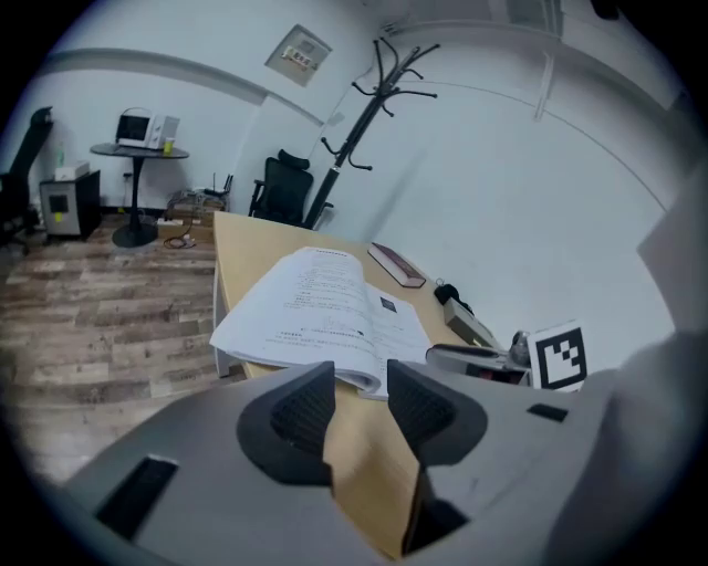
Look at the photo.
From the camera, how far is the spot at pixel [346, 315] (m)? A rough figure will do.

0.20m or so.

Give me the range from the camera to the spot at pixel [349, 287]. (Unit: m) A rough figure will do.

The spot at pixel [349, 287] sits about 0.25m away.

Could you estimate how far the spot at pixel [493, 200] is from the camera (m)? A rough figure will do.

0.70m, roughly.

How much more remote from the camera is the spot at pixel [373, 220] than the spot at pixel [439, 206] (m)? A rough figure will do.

Just about 0.29m.

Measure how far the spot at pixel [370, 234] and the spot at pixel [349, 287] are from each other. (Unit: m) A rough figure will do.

Around 1.02m.

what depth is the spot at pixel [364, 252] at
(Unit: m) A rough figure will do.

It's roughly 0.63m from the lens.

